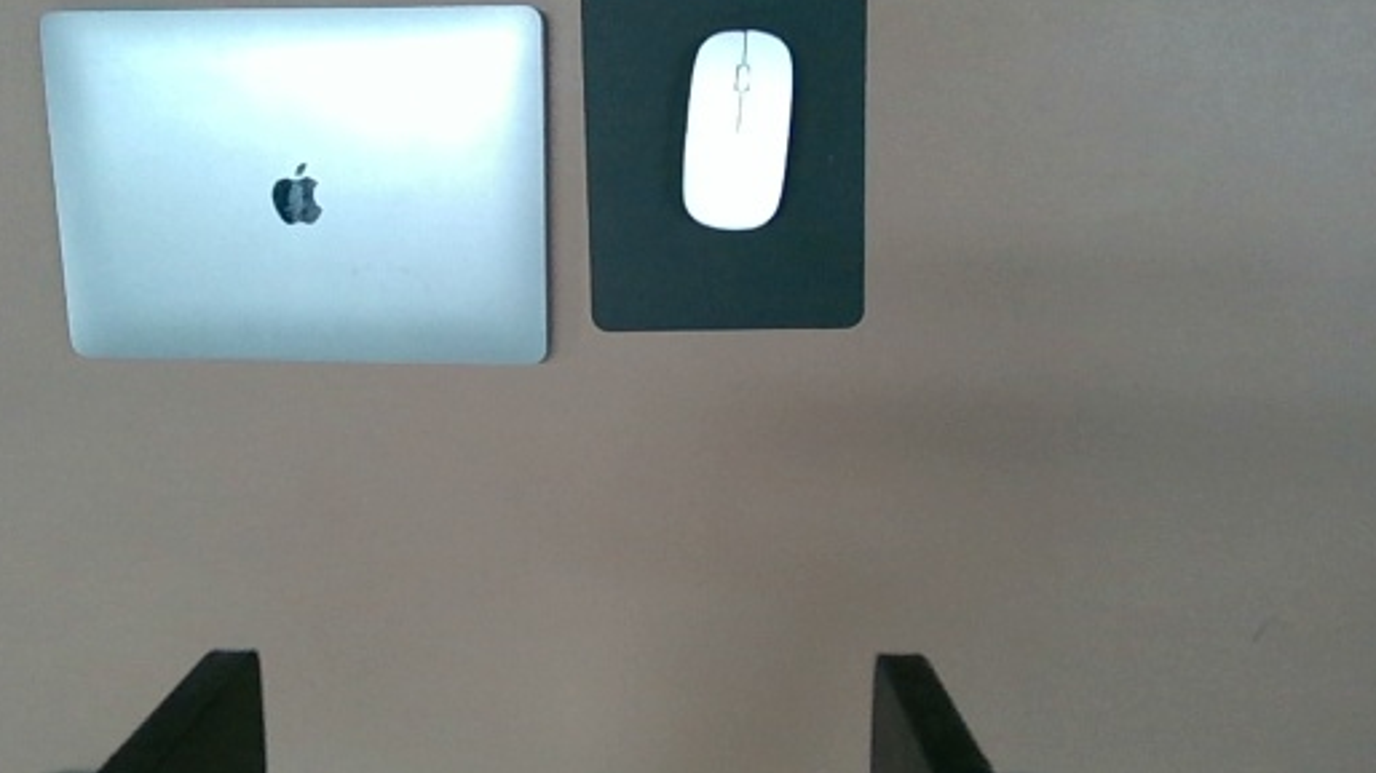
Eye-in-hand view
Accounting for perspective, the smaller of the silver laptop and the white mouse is the white mouse.
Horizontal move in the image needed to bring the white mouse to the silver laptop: left.
